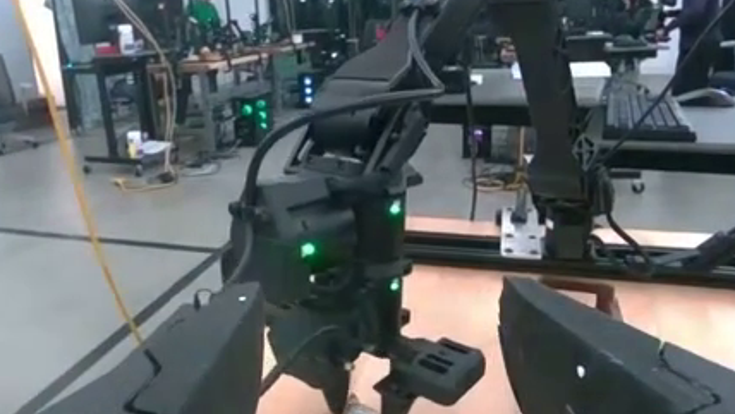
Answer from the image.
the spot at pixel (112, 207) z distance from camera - 12.2 ft.
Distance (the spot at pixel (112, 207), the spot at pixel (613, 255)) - 12.0 ft.
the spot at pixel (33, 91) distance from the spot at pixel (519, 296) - 22.2 ft.
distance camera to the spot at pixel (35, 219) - 11.4 ft.
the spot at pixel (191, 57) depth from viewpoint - 15.6 ft.
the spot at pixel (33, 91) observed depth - 18.6 ft.
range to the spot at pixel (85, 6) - 14.1 ft.
